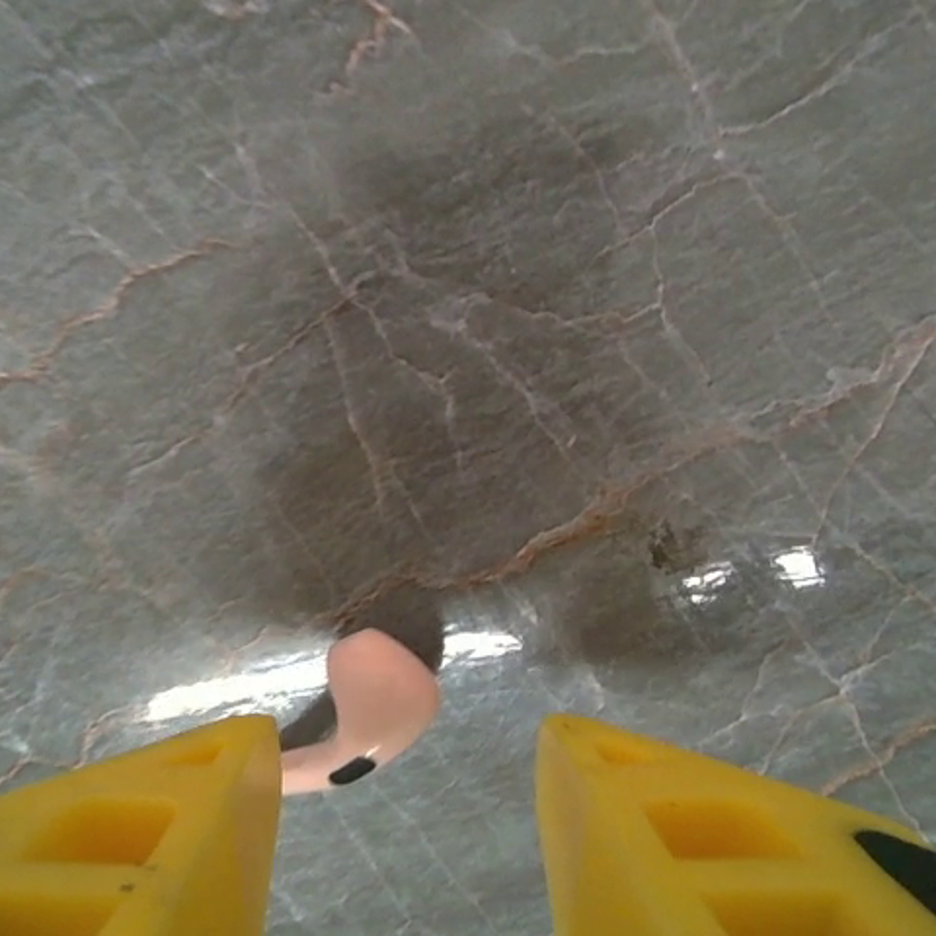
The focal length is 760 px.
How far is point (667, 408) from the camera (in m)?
0.094
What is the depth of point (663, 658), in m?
0.104
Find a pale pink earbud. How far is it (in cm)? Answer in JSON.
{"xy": [383, 691], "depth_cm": 9.9}
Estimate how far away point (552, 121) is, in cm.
8.6
